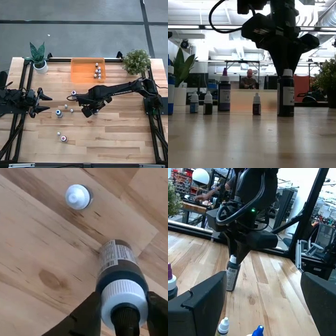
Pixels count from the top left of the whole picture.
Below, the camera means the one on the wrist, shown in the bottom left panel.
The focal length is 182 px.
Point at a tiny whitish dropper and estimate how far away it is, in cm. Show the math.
Location: (77, 195)
Edge pixels: (78, 184), (78, 209)
Apparent size = 209 - 184 = 25 px
Actual size ≈ 1.7 cm
Distance = focal length · actual size / apparent size = 182 · 1.7 / 25 = 12.4 cm
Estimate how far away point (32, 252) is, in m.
0.188
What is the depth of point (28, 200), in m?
0.168
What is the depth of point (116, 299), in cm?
9.8
